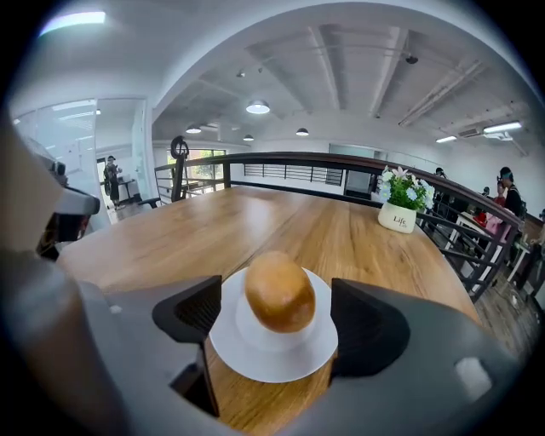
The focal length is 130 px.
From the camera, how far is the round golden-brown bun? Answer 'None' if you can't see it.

roughly 10.0 cm

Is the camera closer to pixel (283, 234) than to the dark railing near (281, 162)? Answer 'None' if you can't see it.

yes

